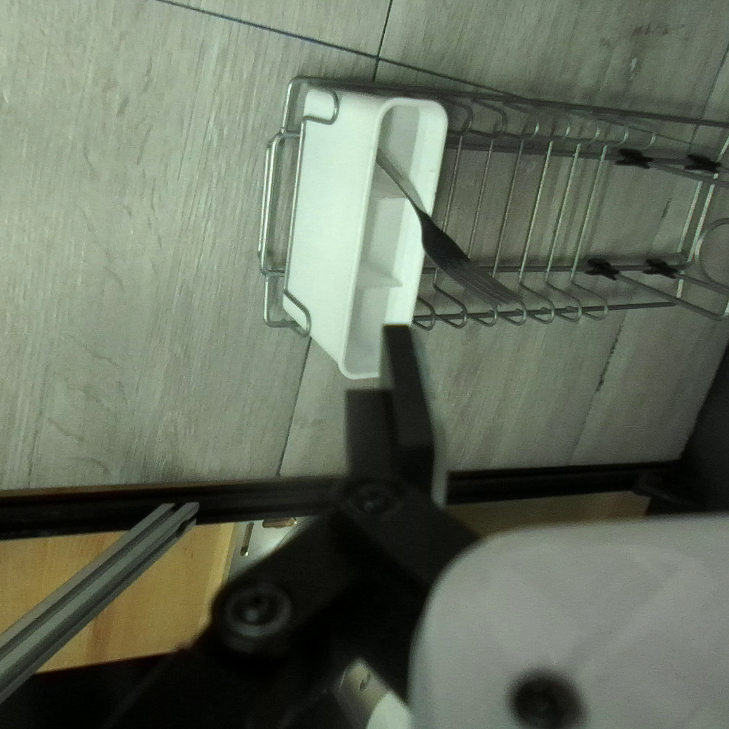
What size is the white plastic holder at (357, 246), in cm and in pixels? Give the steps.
Physical size ~ 15.2 cm
Opposite edges: (349, 377), (377, 96)
Size in the image = sqrt((377 - 349)**2 + (377 - 96)**2) = 282 px
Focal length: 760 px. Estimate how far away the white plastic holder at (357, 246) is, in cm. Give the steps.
Distance from the camera = focal length * physical size / size in the image = 760 * 15.2 / 282 = 41.0 cm
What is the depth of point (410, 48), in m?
0.481
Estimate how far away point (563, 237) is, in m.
0.601
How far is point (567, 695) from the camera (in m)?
0.069
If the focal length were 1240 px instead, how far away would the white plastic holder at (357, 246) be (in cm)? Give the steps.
Distance from the camera = focal length * physical size / size in the image = 1240 * 15.2 / 282 = 66.8 cm
